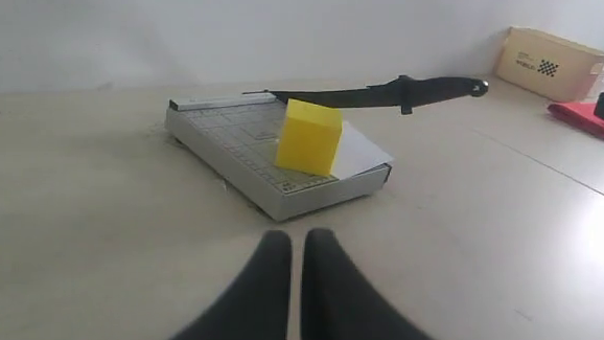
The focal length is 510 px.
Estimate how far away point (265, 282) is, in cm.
8.8
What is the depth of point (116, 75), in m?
0.73
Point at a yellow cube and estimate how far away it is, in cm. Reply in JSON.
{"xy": [307, 137], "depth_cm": 53.5}
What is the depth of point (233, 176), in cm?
54.9
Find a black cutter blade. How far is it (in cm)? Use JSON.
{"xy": [389, 93], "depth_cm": 60.6}
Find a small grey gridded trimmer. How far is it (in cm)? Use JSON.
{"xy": [232, 134], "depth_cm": 59.7}
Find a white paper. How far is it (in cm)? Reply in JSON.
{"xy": [363, 149], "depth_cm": 63.9}
